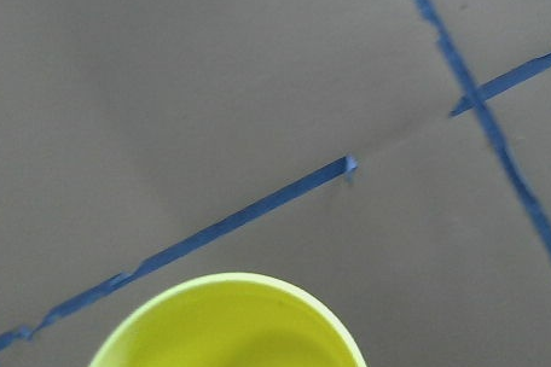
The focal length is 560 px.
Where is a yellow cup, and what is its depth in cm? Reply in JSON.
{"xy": [228, 336], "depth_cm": 21.1}
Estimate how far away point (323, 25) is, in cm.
39.1
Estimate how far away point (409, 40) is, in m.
0.378
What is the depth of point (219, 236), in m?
0.390
